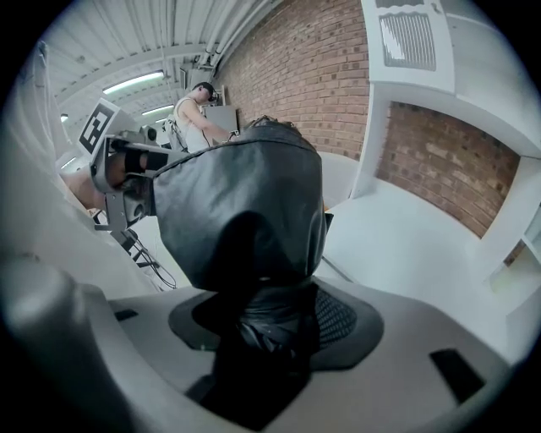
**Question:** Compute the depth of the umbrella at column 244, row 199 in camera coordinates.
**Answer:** 6.8cm

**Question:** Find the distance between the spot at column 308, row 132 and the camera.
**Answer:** 92.8cm

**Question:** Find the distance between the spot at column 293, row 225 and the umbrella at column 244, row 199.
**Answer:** 3.4cm

